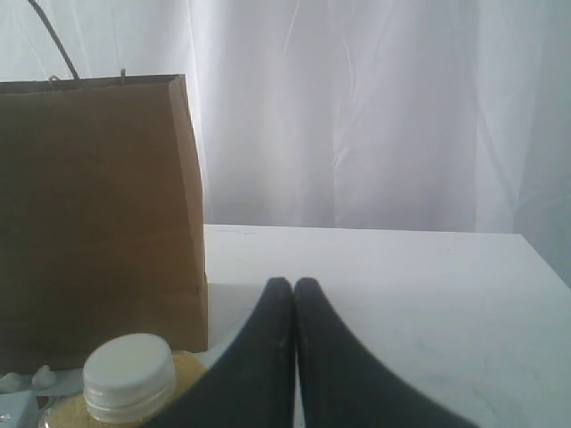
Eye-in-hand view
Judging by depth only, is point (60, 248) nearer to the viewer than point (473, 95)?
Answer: yes
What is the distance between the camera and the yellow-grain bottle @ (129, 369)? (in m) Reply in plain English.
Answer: Approximately 0.203 meters.
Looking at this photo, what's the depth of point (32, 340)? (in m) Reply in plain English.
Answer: It's roughly 0.425 meters from the lens.
